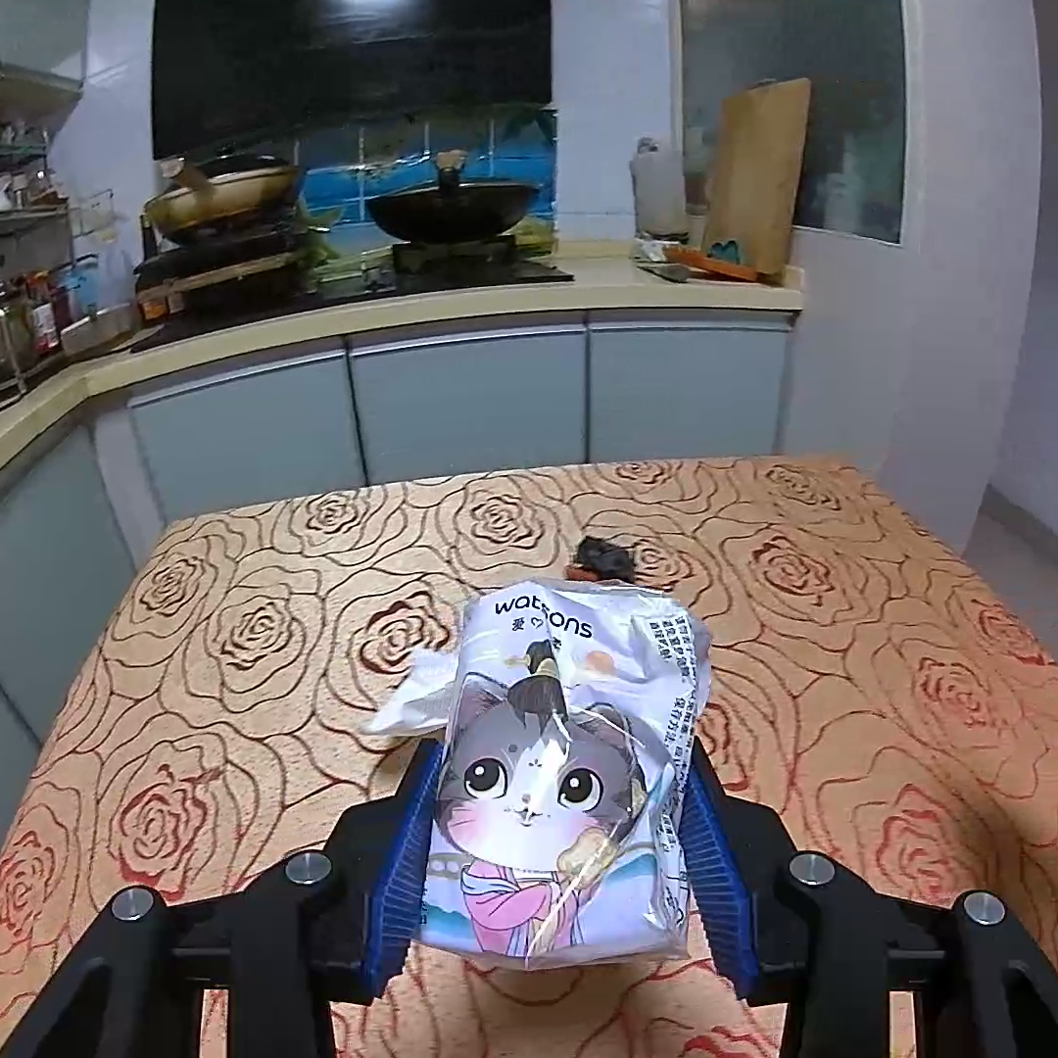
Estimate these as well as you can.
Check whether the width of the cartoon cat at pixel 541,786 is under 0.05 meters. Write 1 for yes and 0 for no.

1

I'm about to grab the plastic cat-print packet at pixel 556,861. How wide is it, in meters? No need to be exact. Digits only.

0.04

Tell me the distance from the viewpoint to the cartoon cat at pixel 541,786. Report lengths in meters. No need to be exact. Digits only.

0.10

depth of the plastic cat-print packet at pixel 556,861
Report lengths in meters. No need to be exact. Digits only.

0.09

